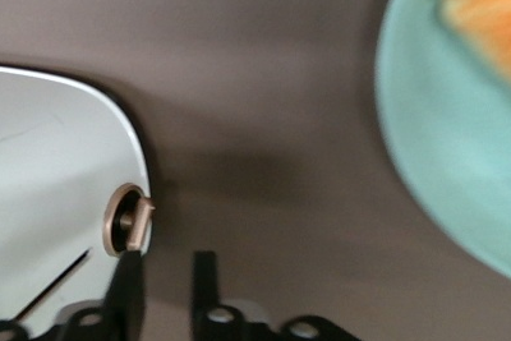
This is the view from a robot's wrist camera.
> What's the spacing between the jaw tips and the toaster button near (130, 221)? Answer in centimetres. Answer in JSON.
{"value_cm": 11.4}
